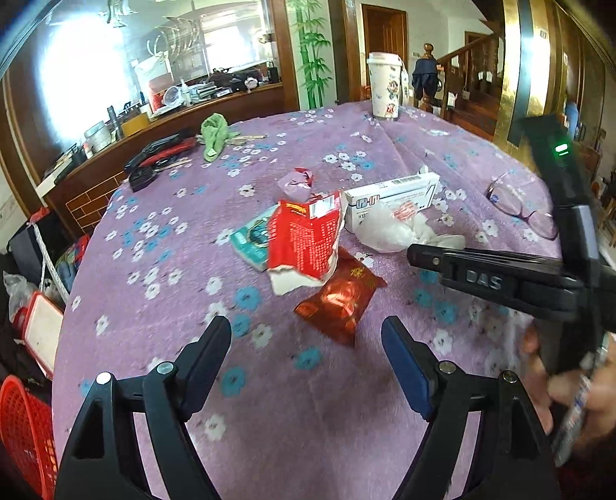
hey which is further back, the point at (314, 335) or the white medicine box at (389, 192)
white medicine box at (389, 192)

Estimate the distance between the camera and the teal packet at (250, 239). In inches, please.
9.1

At what distance from the camera does the green cloth at (214, 134) appear? In inches, please.
17.7

Identify the one closer to the camera: the crumpled pink wrapper at (296, 180) or the tall printed cup at (382, 89).
crumpled pink wrapper

In this picture, how far from the camera is the torn red carton at (304, 239)? In inches, please.
8.4

What's the depth to the red foil packet at (340, 304)? In inches, please.
6.3

How much more depth does the point at (381, 122) have than the point at (290, 421)? In inches, please.
14.1

Report the depth value at the purple flowered cloth at (162, 215). In inches, please.
12.5

